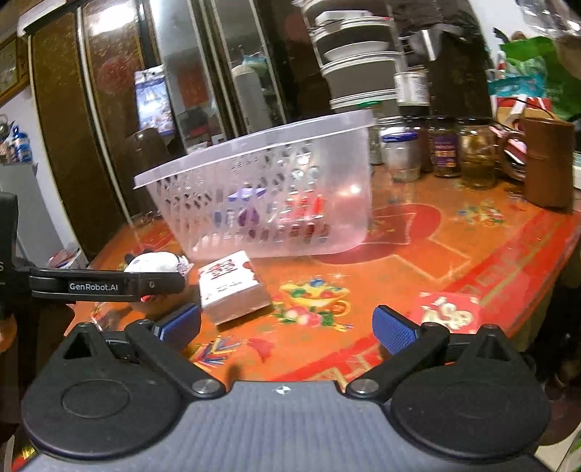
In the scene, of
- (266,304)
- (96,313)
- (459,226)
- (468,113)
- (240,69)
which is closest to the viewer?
(266,304)

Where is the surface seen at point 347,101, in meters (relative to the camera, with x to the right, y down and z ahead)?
(0.152, -0.356, 0.602)

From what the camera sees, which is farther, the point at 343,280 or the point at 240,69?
the point at 240,69

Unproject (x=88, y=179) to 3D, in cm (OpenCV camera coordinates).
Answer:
(-94.8, -30.0, 101.2)

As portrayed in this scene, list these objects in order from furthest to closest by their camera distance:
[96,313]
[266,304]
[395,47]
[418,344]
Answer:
[395,47], [96,313], [266,304], [418,344]

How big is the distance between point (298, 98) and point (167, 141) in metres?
0.70

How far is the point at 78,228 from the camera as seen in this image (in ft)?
3.46

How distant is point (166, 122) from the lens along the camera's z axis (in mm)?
1023

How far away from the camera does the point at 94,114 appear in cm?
92.5

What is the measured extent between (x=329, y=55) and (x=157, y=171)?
1.897ft

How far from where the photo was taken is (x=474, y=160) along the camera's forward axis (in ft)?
1.02

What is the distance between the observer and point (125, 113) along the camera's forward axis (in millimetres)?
991

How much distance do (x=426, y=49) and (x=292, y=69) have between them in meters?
1.02

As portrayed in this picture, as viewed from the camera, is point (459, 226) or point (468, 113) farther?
point (468, 113)

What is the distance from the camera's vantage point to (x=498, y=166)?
29.9 centimetres

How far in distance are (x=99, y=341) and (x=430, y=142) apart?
481 millimetres

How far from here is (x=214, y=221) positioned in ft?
0.94

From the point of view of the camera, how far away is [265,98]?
1231mm

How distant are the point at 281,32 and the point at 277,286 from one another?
1.43 meters

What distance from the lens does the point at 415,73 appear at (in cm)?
39.2

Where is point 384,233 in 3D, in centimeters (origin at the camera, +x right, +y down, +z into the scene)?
(10.7, -1.0, 28.3)

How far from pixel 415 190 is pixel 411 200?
1.62 inches

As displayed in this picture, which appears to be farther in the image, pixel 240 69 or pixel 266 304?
pixel 240 69
